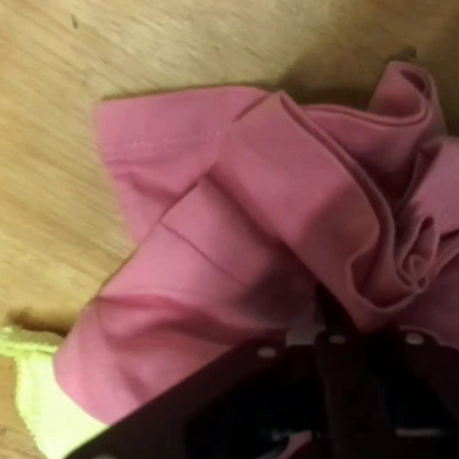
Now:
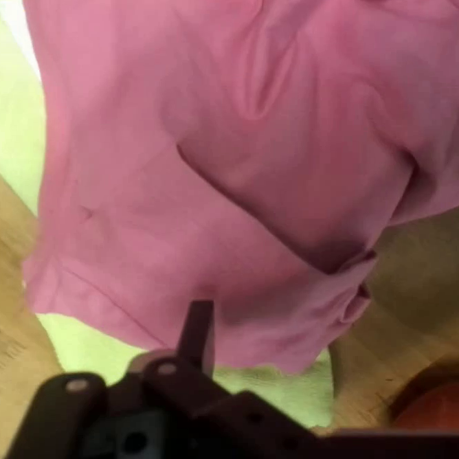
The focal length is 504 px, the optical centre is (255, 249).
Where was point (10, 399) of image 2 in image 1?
out of view
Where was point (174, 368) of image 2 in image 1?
on the gripper
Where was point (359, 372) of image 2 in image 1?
out of view
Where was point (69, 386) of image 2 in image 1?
on the gripper
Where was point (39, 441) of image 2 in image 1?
on the gripper
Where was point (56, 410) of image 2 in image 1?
on the gripper
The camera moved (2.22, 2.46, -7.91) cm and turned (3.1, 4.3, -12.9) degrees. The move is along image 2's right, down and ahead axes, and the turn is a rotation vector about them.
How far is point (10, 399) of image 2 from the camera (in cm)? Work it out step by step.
Match in image 1: out of view, so can't triangulate
Depth by eye ≈ 29.4 cm
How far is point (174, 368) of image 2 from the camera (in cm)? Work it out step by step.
Match in image 1: it moves with the camera, so can't triangulate
Depth by eye ≈ 11.5 cm
